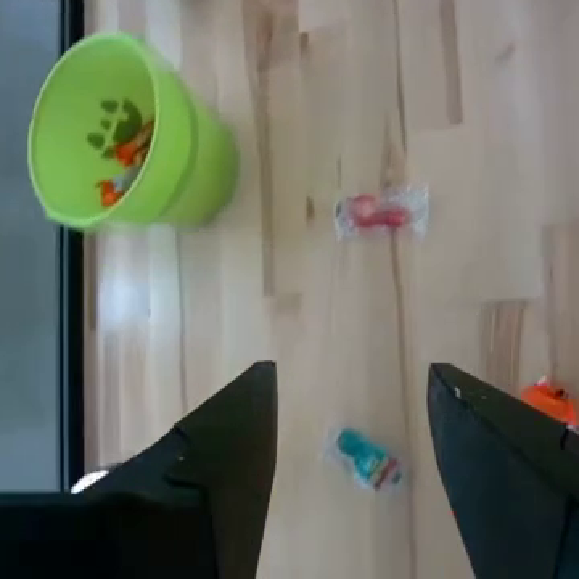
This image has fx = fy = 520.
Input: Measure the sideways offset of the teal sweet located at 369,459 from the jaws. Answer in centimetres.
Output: 3.5 centimetres to the right
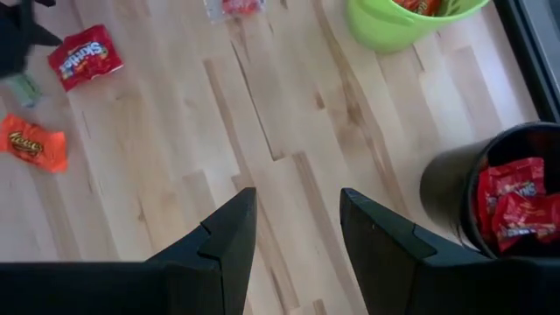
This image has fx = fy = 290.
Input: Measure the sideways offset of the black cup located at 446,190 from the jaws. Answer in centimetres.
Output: 16.6 centimetres to the right
